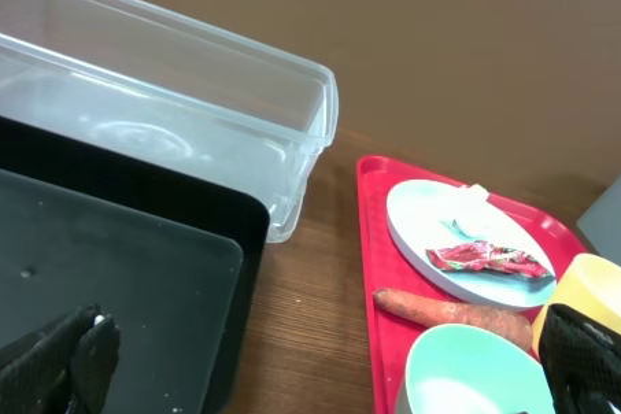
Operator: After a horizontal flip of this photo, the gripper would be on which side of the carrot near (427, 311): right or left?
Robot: right
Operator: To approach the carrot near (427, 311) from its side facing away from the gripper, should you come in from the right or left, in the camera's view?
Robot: right
